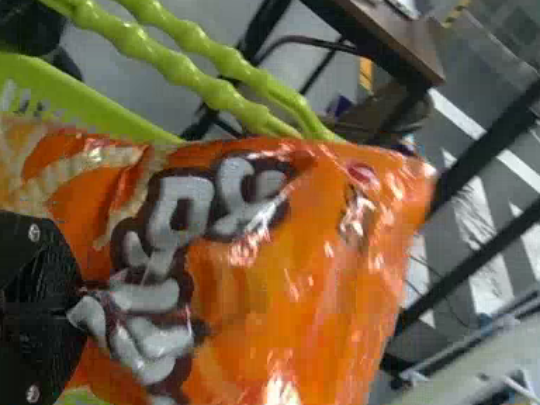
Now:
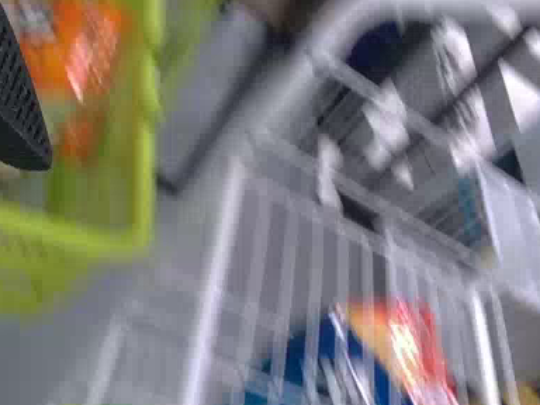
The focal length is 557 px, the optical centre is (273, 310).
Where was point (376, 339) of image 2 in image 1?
out of view
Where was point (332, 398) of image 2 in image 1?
out of view
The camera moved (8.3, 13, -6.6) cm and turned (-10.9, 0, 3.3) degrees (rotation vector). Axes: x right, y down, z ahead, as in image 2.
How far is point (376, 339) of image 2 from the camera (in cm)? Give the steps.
Match in image 1: out of view, so can't triangulate
Depth ≈ 44.6 cm
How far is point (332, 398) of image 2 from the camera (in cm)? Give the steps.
Match in image 1: out of view, so can't triangulate
Depth ≈ 42.9 cm
